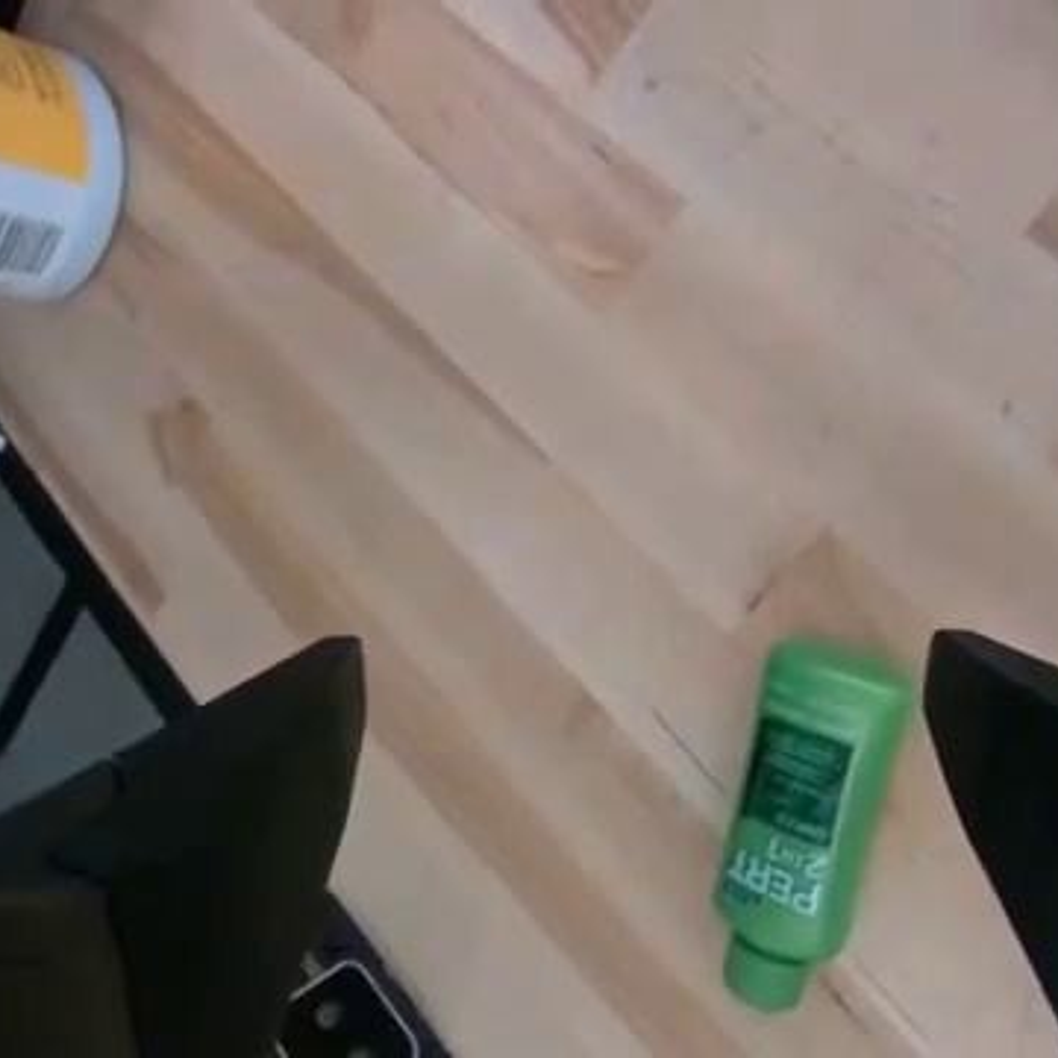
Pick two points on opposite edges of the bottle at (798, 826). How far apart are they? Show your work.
Real span ≈ 3.4 cm
Edge pixels: (736, 811), (867, 844)
Span in pixels = √((867 - 736)² + (844 - 811)²) = 135 px
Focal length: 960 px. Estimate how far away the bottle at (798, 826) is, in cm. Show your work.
Distance from the camera = focal length × real span / span in pixels = 960 × 3.4 / 135 = 24.2 cm
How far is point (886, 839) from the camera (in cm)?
26.2
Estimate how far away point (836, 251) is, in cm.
26.0
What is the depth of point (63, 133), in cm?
37.9
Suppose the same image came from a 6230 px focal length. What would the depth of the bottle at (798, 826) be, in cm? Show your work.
Distance from the camera = focal length × real span / span in pixels = 6230 × 3.4 / 135 = 156.9 cm
